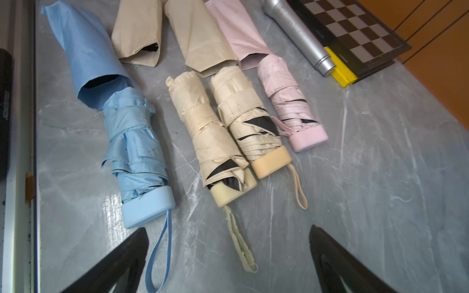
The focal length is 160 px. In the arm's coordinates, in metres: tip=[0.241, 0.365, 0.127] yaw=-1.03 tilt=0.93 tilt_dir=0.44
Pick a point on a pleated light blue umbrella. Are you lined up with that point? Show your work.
Pleated light blue umbrella: at (137, 151)
Where the gripper would land, going straight down: (217, 234)
Gap right in the image ≈ -0.095 m
Gap up in the image ≈ 0.078 m
Image right, in the arm's axes = (cos(yaw), sin(yaw)) = (cos(-1.03), sin(-1.03)) = (0.515, -0.857)
Image up, in the arm's axes = (-sin(yaw), cos(yaw)) = (0.857, 0.515)
Move = gap right × image right + gap up × image up = -0.095 × (0.515, -0.857) + 0.078 × (0.857, 0.515) = (0.018, 0.122) m
New position = tip + move = (0.241, 0.365) + (0.018, 0.122) = (0.259, 0.487) m
Length of the move = √(0.018² + 0.122²) = 0.123 m
Lined up (within 0.02 m)? 0.123 ≥ 0.02, so no
